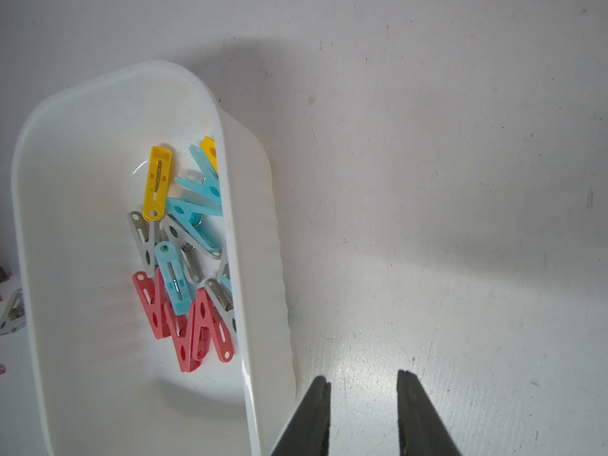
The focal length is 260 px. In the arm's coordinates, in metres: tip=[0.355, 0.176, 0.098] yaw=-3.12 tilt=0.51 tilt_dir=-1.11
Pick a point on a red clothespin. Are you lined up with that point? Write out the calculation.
Red clothespin: at (143, 282)
Where the gripper would land: (370, 312)
Offset right in the picture ≈ -0.186 m
Offset up in the picture ≈ 0.011 m
Picture right, in the arm's axes = (cos(yaw), sin(yaw)) = (cos(-3.12), sin(-3.12)) = (-1.000, -0.022)
Picture up, in the arm's axes = (-sin(yaw), cos(yaw)) = (0.022, -1.000)
Move = offset right × picture right + offset up × picture up = -0.186 × (-1.000, -0.022) + 0.011 × (0.022, -1.000) = (0.186, -0.007) m
New position = tip + move = (0.355, 0.176) + (0.186, -0.007) = (0.541, 0.169) m
Distance to move = √(0.186² + (-0.007)²) = 0.186 m
Lined up (within 0.02 m)? 0.186 ≥ 0.02, so no
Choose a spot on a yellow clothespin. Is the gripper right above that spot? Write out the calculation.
Yellow clothespin: at (160, 155)
Where the gripper would land: (370, 312)
Offset right in the picture ≈ -0.162 m
Offset up in the picture ≈ 0.106 m
Picture right, in the arm's axes = (cos(yaw), sin(yaw)) = (cos(-3.12), sin(-3.12)) = (-1.000, -0.022)
Picture up, in the arm's axes = (-sin(yaw), cos(yaw)) = (0.022, -1.000)
Move = offset right × picture right + offset up × picture up = -0.162 × (-1.000, -0.022) + 0.106 × (0.022, -1.000) = (0.164, -0.102) m
New position = tip + move = (0.355, 0.176) + (0.164, -0.102) = (0.519, 0.074) m
Distance to move = √(0.164² + (-0.102)²) = 0.193 m
Lined up (within 0.02 m)? 0.193 ≥ 0.02, so no
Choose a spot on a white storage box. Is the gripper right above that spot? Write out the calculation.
White storage box: at (120, 402)
Where the gripper would land: (370, 312)
Offset right in the picture ≈ -0.186 m
Offset up in the picture ≈ -0.070 m
Picture right, in the arm's axes = (cos(yaw), sin(yaw)) = (cos(-3.12), sin(-3.12)) = (-1.000, -0.022)
Picture up, in the arm's axes = (-sin(yaw), cos(yaw)) = (0.022, -1.000)
Move = offset right × picture right + offset up × picture up = -0.186 × (-1.000, -0.022) + (-0.070) × (0.022, -1.000) = (0.184, 0.074) m
New position = tip + move = (0.355, 0.176) + (0.184, 0.074) = (0.539, 0.250) m
Distance to move = √(0.184² + 0.074²) = 0.198 m
Lined up (within 0.02 m)? 0.198 ≥ 0.02, so no
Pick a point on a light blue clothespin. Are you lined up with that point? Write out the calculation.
Light blue clothespin: at (209, 189)
Where the gripper would land: (370, 312)
Offset right in the picture ≈ -0.117 m
Offset up in the picture ≈ 0.081 m
Picture right, in the arm's axes = (cos(yaw), sin(yaw)) = (cos(-3.12), sin(-3.12)) = (-1.000, -0.022)
Picture up, in the arm's axes = (-sin(yaw), cos(yaw)) = (0.022, -1.000)
Move = offset right × picture right + offset up × picture up = -0.117 × (-1.000, -0.022) + 0.081 × (0.022, -1.000) = (0.119, -0.078) m
New position = tip + move = (0.355, 0.176) + (0.119, -0.078) = (0.474, 0.098) m
Distance to move = √(0.119² + (-0.078)²) = 0.142 m
Lined up (within 0.02 m)? 0.142 ≥ 0.02, so no
